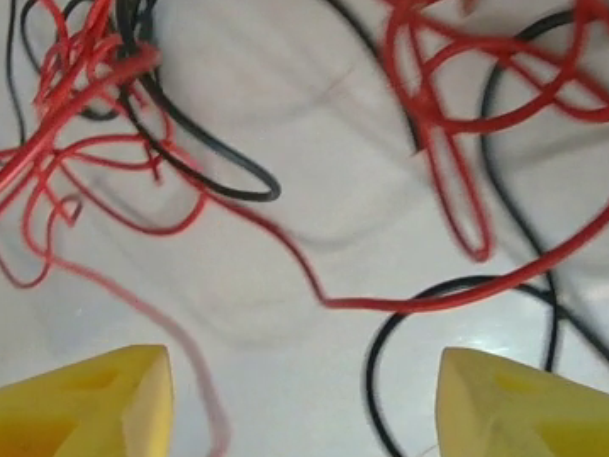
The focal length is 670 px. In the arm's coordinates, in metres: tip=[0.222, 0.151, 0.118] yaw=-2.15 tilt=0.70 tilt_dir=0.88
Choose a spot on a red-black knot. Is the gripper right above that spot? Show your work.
Red-black knot: pixel (104, 56)
Spot straight below the gripper: (575, 148)
Gap right in the image ≈ -0.183 m
Gap up in the image ≈ -0.007 m (as if seen from straight overhead; perspective puts the point's pixel above the landing spot)
Image right, in the arm's axes = (cos(yaw), sin(yaw)) = (cos(-2.15), sin(-2.15)) = (-0.547, -0.837)
Image up, in the arm's axes = (-sin(yaw), cos(yaw)) = (0.837, -0.547)
Move = gap right × image right + gap up × image up = -0.183 × (-0.547, -0.837) + (-0.007) × (0.837, -0.547) = (0.094, 0.157) m
New position = tip + move = (0.222, 0.151) + (0.094, 0.157) = (0.316, 0.308) m
Distance to move = √(0.094² + 0.157²) = 0.183 m
Lined up (within 0.02 m)? 0.183 ≥ 0.02, so no
